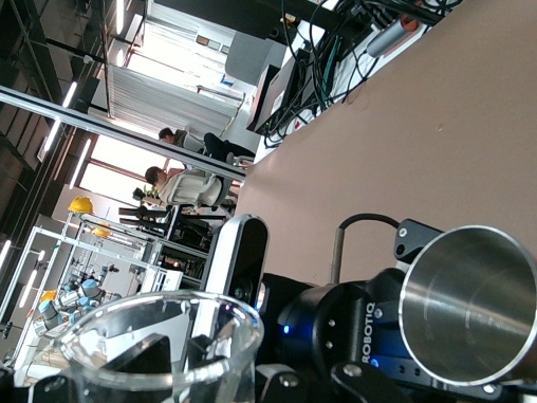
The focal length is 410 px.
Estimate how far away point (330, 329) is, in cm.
20.9
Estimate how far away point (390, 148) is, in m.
0.572
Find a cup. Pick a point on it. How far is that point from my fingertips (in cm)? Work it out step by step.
Where the fingertips would meet: pixel (181, 341), depth ≈ 16.4 cm
Cup: pixel (160, 360), depth ≈ 13.8 cm
Ahead = object depth − fingertip depth = 13.8 − 16.4 = -2.6 cm
Right of the fingertips ≈ -0.6 cm
Down from the fingertips ≈ -0.3 cm
Total distance = √(ahead² + right² + down²) = √((-2.6)² + (-0.6)² + (-0.3)²) = 2.7 cm
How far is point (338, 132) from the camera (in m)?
0.767
